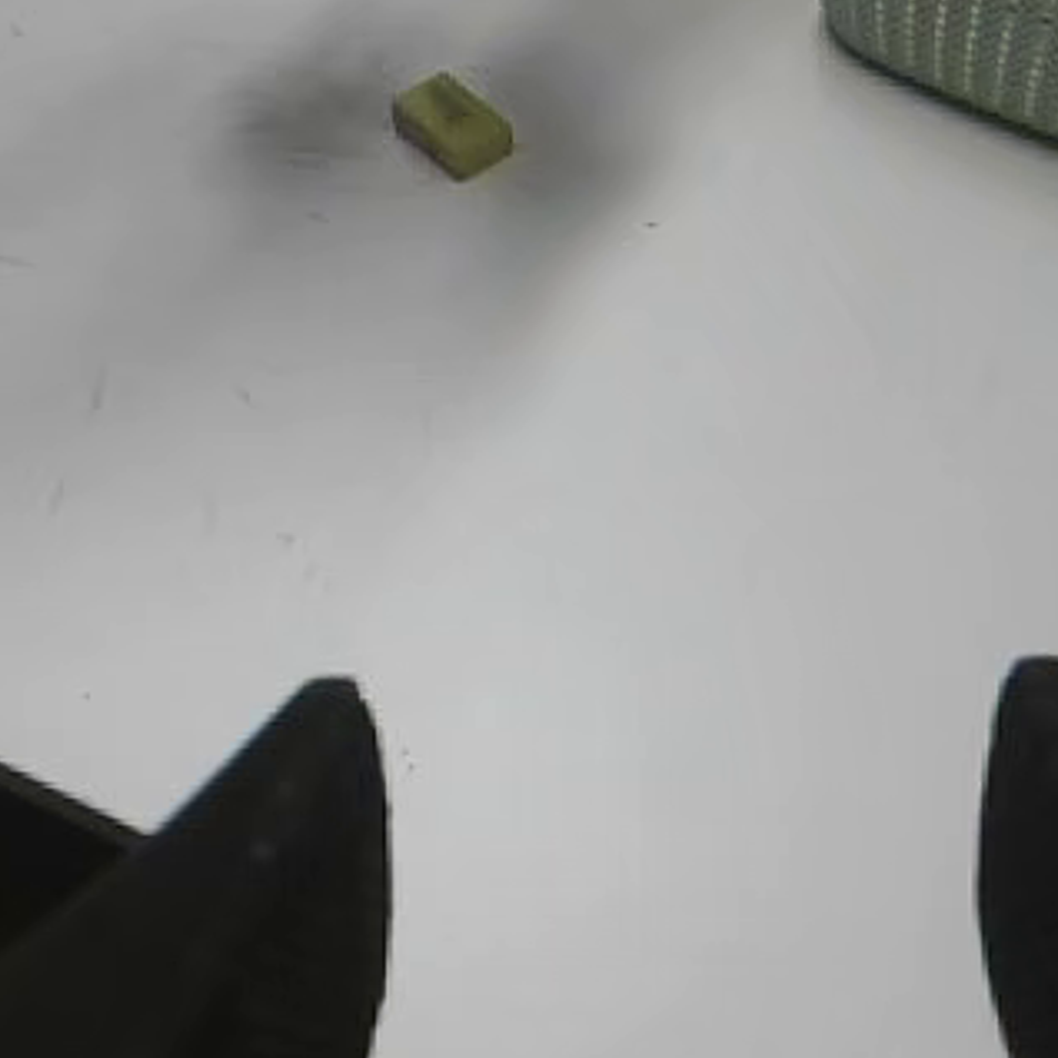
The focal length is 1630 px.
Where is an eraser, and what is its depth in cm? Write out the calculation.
Pixel: (450, 121)
Opposite edges: (409, 88), (497, 164)
Apparent size = √((497 - 409)² + (164 - 88)²) = 116 px
Physical size ≈ 3.6 cm
Distance = focal length · physical size / apparent size = 1630 · 3.6 / 116 = 50.6 cm
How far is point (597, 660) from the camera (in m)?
0.384
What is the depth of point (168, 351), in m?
0.436
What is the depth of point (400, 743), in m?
0.369
